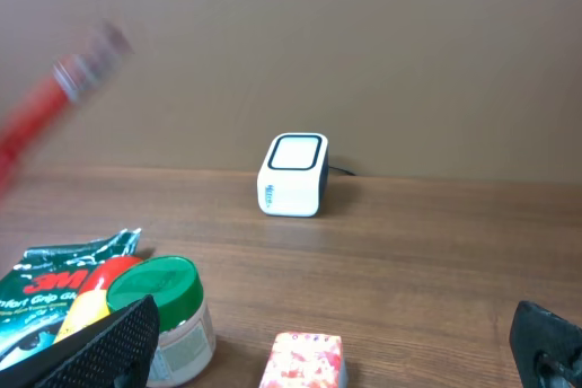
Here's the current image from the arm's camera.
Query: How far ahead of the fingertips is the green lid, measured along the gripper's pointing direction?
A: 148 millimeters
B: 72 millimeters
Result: A
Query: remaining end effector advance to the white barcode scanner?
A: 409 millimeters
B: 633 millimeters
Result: A
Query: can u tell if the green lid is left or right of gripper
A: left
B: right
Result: A
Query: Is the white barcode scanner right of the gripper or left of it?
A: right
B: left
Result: B
